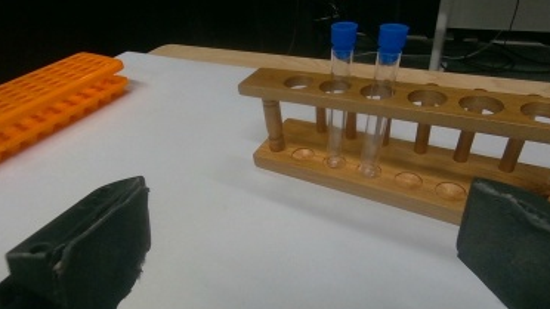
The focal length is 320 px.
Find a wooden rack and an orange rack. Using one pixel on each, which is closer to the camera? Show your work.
Wooden rack: at (422, 184), depth ≈ 24.0 cm
Orange rack: at (25, 108), depth ≈ 38.7 cm
Depths: 24.0 < 38.7
Closer: wooden rack
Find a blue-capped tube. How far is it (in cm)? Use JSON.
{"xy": [394, 31], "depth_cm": 18.5}
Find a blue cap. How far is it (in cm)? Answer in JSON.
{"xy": [345, 27], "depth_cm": 20.2}
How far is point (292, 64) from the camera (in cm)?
53.1
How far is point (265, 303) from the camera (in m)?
0.202
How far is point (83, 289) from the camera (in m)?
0.062
